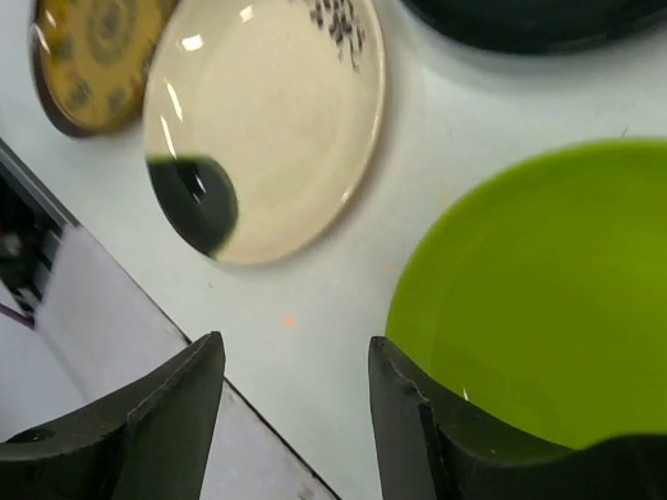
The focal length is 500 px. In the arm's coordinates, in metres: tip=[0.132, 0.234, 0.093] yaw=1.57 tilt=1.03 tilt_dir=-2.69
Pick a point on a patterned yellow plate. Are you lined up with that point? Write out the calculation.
Patterned yellow plate: pixel (99, 28)
Going straight down, the gripper lands at: (393, 334)
Offset right in the picture ≈ -0.219 m
Offset up in the picture ≈ 0.190 m
Picture right, in the arm's axes = (cos(yaw), sin(yaw)) = (cos(1.57), sin(1.57)) = (0.001, 1.000)
Picture up, in the arm's axes = (-sin(yaw), cos(yaw)) = (-1.000, 0.001)
Move = offset right × picture right + offset up × picture up = -0.219 × (0.001, 1.000) + 0.190 × (-1.000, 0.001) = (-0.190, -0.219) m
New position = tip + move = (0.132, 0.234) + (-0.190, -0.219) = (-0.058, 0.015) m
Distance to move = √((-0.190)² + (-0.219)²) = 0.290 m
Lined up (within 0.02 m)? 0.290 ≥ 0.02, so no
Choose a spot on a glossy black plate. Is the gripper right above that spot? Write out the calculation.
Glossy black plate: pixel (510, 15)
Going straight down, the gripper lands at: (393, 334)
Offset right in the picture ≈ 0.046 m
Offset up in the picture ≈ 0.112 m
Picture right, in the arm's axes = (cos(yaw), sin(yaw)) = (cos(1.57), sin(1.57)) = (0.001, 1.000)
Picture up, in the arm's axes = (-sin(yaw), cos(yaw)) = (-1.000, 0.001)
Move = offset right × picture right + offset up × picture up = 0.046 × (0.001, 1.000) + 0.112 × (-1.000, 0.001) = (-0.112, 0.046) m
New position = tip + move = (0.132, 0.234) + (-0.112, 0.046) = (0.020, 0.280) m
Distance to move = √((-0.112)² + 0.046²) = 0.121 m
Lined up (within 0.02 m)? 0.121 ≥ 0.02, so no
